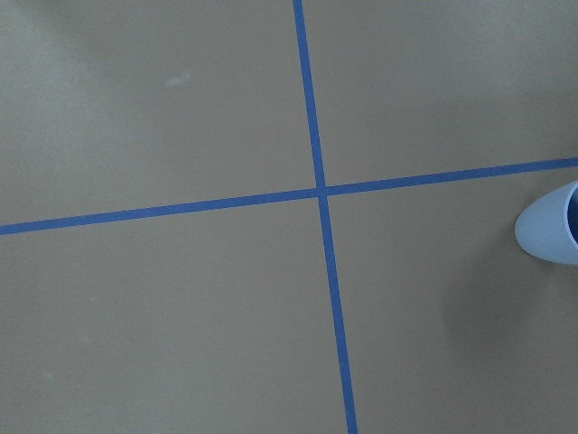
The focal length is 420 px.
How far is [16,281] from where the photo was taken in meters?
0.448

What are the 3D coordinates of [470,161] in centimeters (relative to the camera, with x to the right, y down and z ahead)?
(19.5, -6.3, 45.4)

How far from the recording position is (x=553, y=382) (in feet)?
1.420

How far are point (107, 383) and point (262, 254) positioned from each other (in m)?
0.209

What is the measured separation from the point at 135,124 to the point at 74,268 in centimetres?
16.8

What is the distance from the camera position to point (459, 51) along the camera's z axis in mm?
464

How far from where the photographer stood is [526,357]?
435 mm

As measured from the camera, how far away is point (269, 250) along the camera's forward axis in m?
0.448

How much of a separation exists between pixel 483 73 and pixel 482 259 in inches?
7.99

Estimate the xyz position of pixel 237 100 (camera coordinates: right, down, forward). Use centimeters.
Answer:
(-5.7, -13.0, 46.2)

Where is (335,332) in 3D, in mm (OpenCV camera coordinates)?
(48, 118, 440)

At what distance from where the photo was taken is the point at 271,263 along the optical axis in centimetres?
44.7

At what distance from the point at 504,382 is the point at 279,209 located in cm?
29.5

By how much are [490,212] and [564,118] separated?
5.20 inches

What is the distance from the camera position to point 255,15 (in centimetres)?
47.0

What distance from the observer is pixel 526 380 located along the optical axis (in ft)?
1.422

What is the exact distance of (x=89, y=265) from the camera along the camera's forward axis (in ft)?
1.472

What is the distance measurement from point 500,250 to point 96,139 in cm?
45.2
